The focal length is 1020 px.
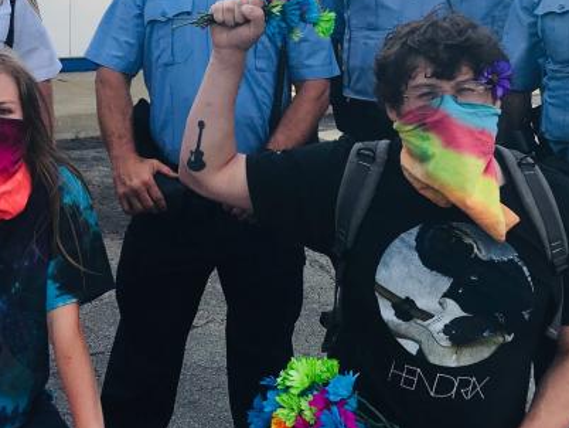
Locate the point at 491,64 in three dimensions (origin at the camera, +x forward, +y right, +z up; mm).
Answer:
(2022, 411, 297)

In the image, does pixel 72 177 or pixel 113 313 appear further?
pixel 113 313

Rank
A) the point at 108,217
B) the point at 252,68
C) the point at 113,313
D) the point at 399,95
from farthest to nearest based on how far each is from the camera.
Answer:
the point at 108,217 > the point at 113,313 > the point at 252,68 > the point at 399,95

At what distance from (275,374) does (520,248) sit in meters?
1.16

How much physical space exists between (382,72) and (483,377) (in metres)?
0.64

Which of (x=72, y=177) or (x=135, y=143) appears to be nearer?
(x=72, y=177)

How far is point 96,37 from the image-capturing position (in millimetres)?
3177

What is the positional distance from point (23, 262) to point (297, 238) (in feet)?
1.95

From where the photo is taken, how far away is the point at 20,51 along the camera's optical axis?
9.34 ft

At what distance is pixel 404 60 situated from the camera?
6.73 ft

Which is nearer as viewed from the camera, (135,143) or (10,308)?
(10,308)

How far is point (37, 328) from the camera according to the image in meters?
2.24

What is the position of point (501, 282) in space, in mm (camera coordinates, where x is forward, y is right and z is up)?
(2053, 427, -132)

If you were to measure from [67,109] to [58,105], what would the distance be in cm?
42

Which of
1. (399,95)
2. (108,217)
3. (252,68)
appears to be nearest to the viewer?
(399,95)

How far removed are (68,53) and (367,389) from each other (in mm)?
10165

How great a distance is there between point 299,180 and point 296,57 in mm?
919

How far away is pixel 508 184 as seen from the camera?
82.7 inches

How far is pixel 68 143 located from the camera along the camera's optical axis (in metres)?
8.51

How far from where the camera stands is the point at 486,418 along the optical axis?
6.87 ft

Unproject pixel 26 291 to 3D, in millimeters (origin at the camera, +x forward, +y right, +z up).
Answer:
(2210, -560, -166)

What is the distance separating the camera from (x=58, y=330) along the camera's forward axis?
225 cm

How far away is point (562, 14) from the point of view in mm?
2763
